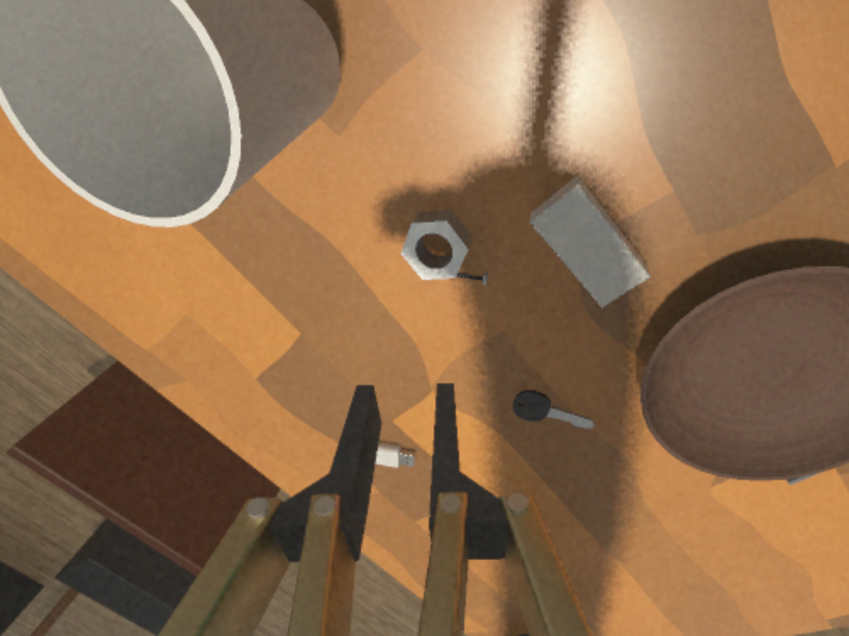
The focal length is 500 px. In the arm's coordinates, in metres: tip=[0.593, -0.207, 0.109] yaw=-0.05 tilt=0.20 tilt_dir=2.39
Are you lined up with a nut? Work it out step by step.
Nut: pixel (429, 260)
Spot straight below the gripper: (476, 224)
Gap right in the picture ≈ -0.025 m
Gap up in the picture ≈ -0.017 m
Picture right, in the arm's axes = (cos(yaw), sin(yaw)) = (cos(-0.05), sin(-0.05)) = (0.999, -0.050)
Picture up, in the arm's axes = (-sin(yaw), cos(yaw)) = (0.050, 0.999)
Move = gap right × picture right + gap up × picture up = -0.025 × (0.999, -0.050) + (-0.017) × (0.050, 0.999) = (-0.026, -0.016) m
Target = tip + move = (0.593, -0.207) + (-0.026, -0.016) = (0.567, -0.223) m
Length of the move = √((-0.026)² + (-0.016)²) = 0.031 m
Lined up (within 0.02 m)? 0.031 ≥ 0.02, so no
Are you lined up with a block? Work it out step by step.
Block: pixel (588, 243)
Spot straight below the gripper: (476, 224)
Gap right in the picture ≈ 0.059 m
Gap up in the picture ≈ -0.001 m
Picture right, in the arm's axes = (cos(yaw), sin(yaw)) = (cos(-0.05), sin(-0.05)) = (0.999, -0.050)
Picture up, in the arm's axes = (-sin(yaw), cos(yaw)) = (0.050, 0.999)
Move = gap right × picture right + gap up × picture up = 0.059 × (0.999, -0.050) + (-0.001) × (0.050, 0.999) = (0.059, -0.004) m
Target = tip + move = (0.593, -0.207) + (0.059, -0.004) = (0.652, -0.211) m
Length of the move = √(0.059² + (-0.004)²) = 0.059 m
Lined up (within 0.02 m)? 0.059 ≥ 0.02, so no
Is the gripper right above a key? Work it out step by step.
Key: pixel (543, 409)
Spot straight below the gripper: (476, 224)
Gap right in the picture ≈ 0.043 m
Gap up in the picture ≈ -0.124 m
Picture right, in the arm's axes = (cos(yaw), sin(yaw)) = (cos(-0.05), sin(-0.05)) = (0.999, -0.050)
Picture up, in the arm's axes = (-sin(yaw), cos(yaw)) = (0.050, 0.999)
Move = gap right × picture right + gap up × picture up = 0.043 × (0.999, -0.050) + (-0.124) × (0.050, 0.999) = (0.037, -0.126) m
Target = tip + move = (0.593, -0.207) + (0.037, -0.126) = (0.630, -0.333) m
Length of the move = √(0.037² + (-0.126)²) = 0.131 m
Lined up (within 0.02 m)? 0.131 ≥ 0.02, so no
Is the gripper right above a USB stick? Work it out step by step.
USB stick: pixel (393, 455)
Spot straight below the gripper: (476, 224)
Gap right in the picture ≈ -0.063 m
Gap up in the picture ≈ -0.175 m
Picture right, in the arm's axes = (cos(yaw), sin(yaw)) = (cos(-0.05), sin(-0.05)) = (0.999, -0.050)
Picture up, in the arm's axes = (-sin(yaw), cos(yaw)) = (0.050, 0.999)
Move = gap right × picture right + gap up × picture up = -0.063 × (0.999, -0.050) + (-0.175) × (0.050, 0.999) = (-0.072, -0.172) m
Target = tip + move = (0.593, -0.207) + (-0.072, -0.172) = (0.521, -0.379) m
Length of the move = √((-0.072)² + (-0.172)²) = 0.186 m
Lined up (within 0.02 m)? 0.186 ≥ 0.02, so no
